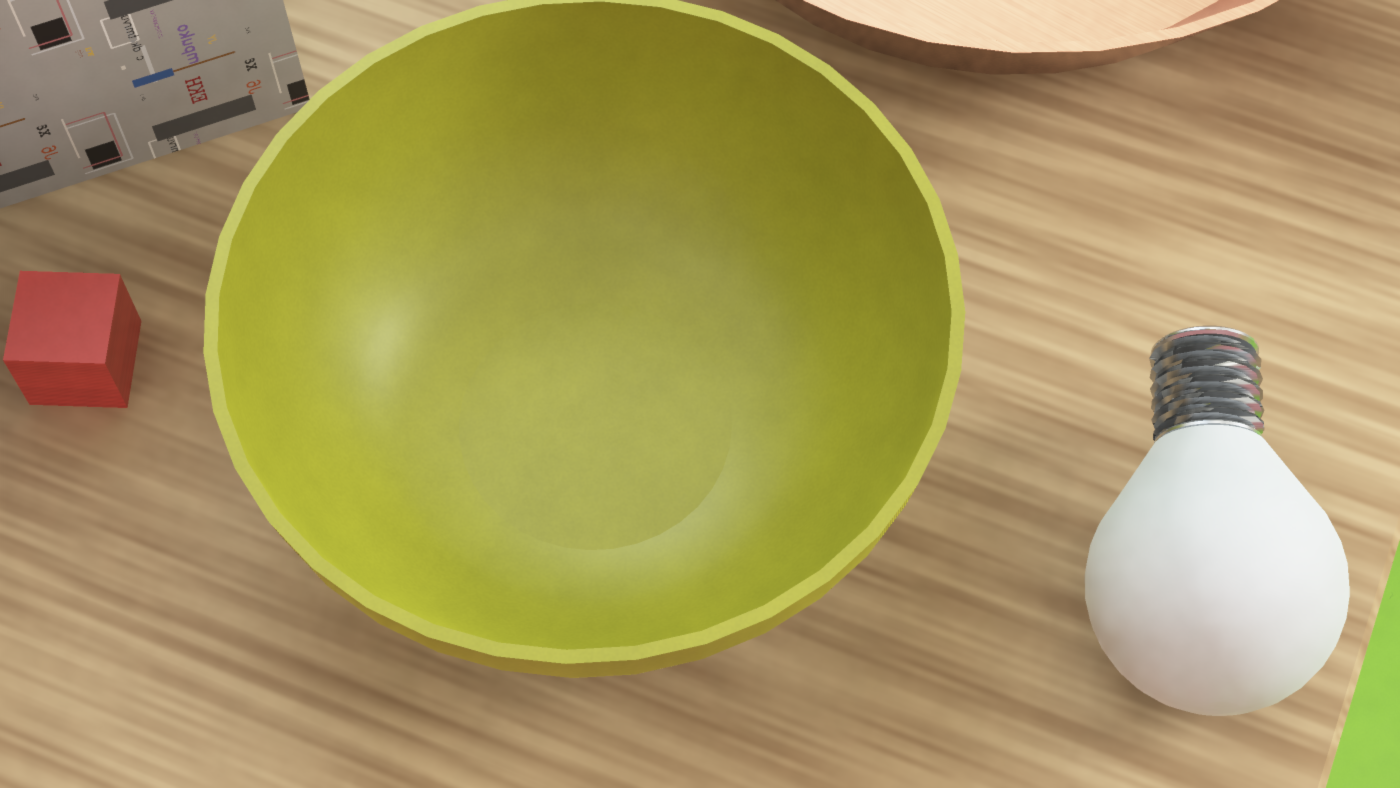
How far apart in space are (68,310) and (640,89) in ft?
0.48

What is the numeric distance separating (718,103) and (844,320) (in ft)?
0.20

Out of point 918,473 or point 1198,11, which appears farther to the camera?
point 1198,11

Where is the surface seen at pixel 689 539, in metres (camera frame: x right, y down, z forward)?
(-0.002, 0.034, 0.544)

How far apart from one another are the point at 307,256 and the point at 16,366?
75mm

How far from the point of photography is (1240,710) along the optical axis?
50.3cm

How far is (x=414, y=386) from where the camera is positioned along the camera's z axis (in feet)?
1.84

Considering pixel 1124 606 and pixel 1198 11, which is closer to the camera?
pixel 1124 606

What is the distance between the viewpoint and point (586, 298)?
574 millimetres

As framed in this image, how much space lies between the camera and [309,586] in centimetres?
54.4

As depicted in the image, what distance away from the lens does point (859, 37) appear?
59.1cm

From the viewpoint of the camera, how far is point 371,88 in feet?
1.76

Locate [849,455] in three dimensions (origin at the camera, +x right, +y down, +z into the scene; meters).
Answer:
(0.035, 0.014, 0.536)

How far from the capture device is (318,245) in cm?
54.4

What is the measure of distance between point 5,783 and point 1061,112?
0.31 m

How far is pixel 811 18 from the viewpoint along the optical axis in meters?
0.60

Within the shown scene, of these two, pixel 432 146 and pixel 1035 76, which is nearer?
pixel 432 146
